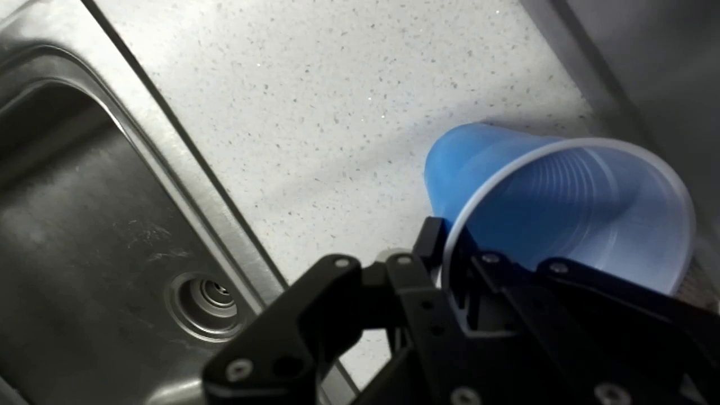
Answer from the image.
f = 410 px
Less than 0.2 metres between the lens and pixel (320, 349)? Return a boolean.
True

Less than 0.98 metres between the lens and pixel (8, 302)? Return a boolean.
True

Less than 0.1 metres between the lens and pixel (314, 75)? Return a boolean.
False

Less than 0.5 metres between the lens and pixel (451, 21)? Return a boolean.
True

Less than 0.11 metres between the lens and pixel (291, 95)? Return a boolean.
False

Less than 0.1 metres between the lens and pixel (441, 95)? Return a boolean.
False

